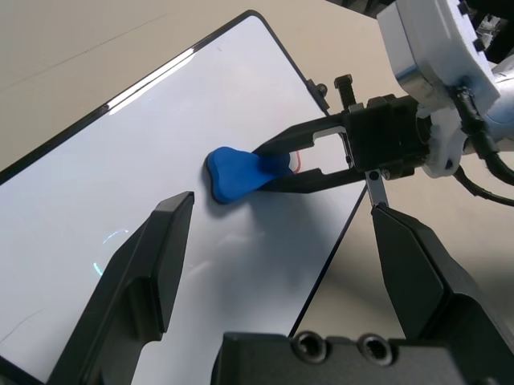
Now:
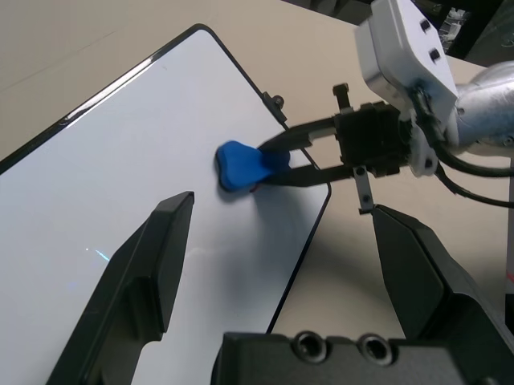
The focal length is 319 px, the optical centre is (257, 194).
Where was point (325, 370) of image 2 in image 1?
on the gripper
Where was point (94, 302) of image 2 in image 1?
on the gripper
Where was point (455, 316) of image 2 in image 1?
on the gripper
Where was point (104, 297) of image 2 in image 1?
on the gripper
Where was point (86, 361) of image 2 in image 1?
on the gripper
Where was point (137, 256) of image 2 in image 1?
on the gripper
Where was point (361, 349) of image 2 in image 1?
on the gripper
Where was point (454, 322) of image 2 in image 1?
on the gripper
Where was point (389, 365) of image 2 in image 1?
on the gripper
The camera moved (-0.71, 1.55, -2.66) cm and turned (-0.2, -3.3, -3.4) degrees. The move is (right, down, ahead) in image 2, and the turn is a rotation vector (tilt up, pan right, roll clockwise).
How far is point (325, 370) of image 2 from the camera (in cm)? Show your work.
Match in image 1: it moves with the camera, so can't triangulate
Depth ≈ 5.5 cm
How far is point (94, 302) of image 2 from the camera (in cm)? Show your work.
Match in image 1: it moves with the camera, so can't triangulate
Depth ≈ 7.0 cm
